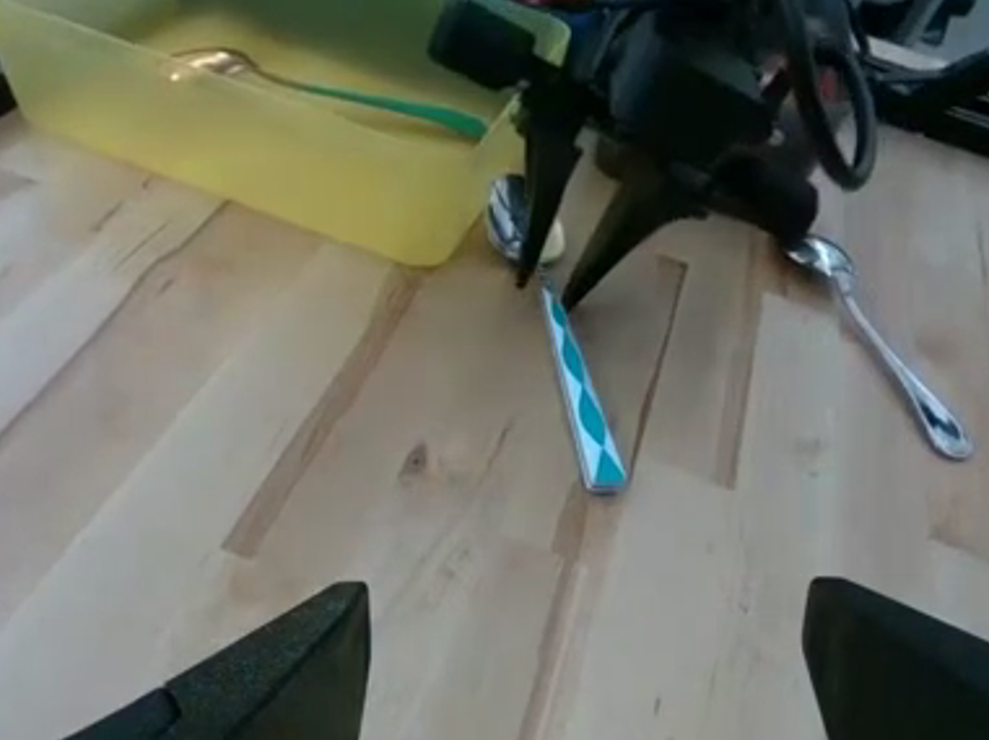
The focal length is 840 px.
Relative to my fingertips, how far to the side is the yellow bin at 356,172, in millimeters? Close to 84mm left.
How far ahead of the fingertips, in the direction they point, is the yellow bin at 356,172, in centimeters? 30.7cm.
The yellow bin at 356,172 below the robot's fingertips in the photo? No.
